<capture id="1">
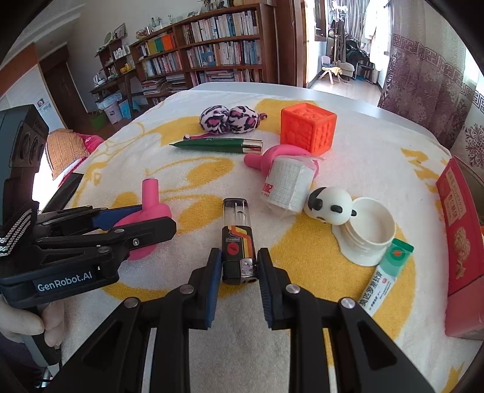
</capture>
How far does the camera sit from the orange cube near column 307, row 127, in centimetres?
18.4 cm
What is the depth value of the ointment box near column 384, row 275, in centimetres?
10.8 cm
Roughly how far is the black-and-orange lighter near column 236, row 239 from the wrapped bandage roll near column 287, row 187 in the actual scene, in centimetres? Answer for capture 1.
5.4 cm
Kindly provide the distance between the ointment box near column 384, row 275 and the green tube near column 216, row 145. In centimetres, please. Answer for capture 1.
23.1 cm
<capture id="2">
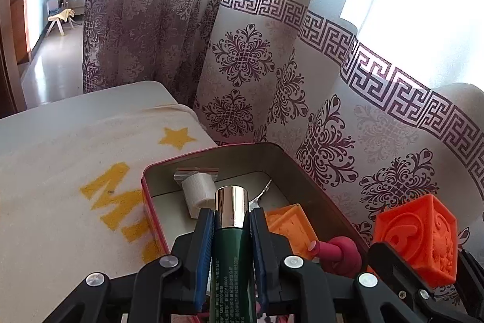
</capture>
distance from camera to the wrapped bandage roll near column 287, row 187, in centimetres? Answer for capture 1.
13.5 cm
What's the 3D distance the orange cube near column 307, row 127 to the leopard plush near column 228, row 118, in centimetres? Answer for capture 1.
11.0 cm
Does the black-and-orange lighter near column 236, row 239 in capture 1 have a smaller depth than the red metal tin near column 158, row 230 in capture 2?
yes
